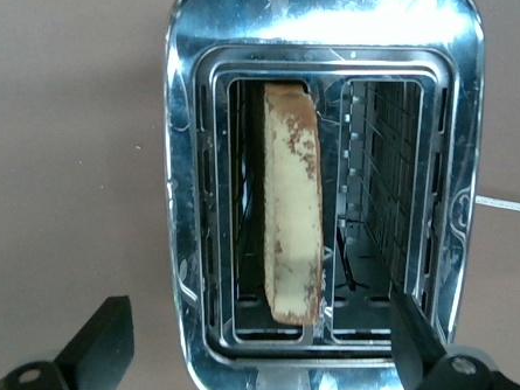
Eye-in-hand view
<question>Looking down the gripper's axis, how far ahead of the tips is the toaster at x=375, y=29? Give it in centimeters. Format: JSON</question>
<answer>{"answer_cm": 5}</answer>
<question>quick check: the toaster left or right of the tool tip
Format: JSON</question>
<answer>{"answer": "right"}</answer>
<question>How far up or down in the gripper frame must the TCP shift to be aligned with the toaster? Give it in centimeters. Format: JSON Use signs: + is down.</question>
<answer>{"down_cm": -10}</answer>
